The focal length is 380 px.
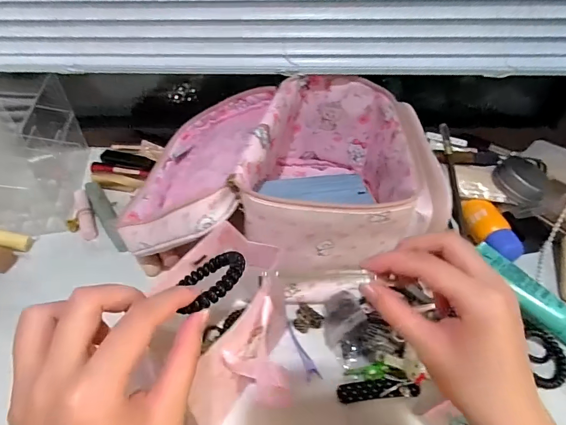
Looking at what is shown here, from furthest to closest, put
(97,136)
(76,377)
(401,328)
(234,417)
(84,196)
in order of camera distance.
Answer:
(97,136)
(84,196)
(234,417)
(401,328)
(76,377)

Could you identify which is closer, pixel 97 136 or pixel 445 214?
pixel 445 214

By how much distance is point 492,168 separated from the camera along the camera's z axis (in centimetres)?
45.7

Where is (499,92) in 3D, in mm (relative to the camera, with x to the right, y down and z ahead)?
(337, -187, 593)

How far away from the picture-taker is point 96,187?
50.7 cm

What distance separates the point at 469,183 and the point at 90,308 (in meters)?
0.422

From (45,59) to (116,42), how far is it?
87mm

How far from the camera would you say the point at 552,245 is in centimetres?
43.4

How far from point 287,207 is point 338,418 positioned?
0.183m

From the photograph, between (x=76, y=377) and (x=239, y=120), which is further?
(x=239, y=120)

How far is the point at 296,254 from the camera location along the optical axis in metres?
0.342

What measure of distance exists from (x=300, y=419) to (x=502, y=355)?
0.594 feet

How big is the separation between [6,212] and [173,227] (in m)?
0.299

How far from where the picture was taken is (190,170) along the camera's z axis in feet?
1.374

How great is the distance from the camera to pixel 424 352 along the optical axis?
22.6 centimetres

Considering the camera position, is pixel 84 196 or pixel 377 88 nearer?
pixel 377 88

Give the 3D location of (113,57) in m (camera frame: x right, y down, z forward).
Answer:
(-0.210, -0.192, 0.473)

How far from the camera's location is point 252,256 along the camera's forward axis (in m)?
0.336

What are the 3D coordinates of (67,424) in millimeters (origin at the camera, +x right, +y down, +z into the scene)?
(-87, 86, 155)

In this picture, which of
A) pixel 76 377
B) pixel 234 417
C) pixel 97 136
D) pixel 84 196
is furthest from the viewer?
pixel 97 136

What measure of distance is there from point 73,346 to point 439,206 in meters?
0.295

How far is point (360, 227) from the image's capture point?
0.317m

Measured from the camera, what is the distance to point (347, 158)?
0.525 meters
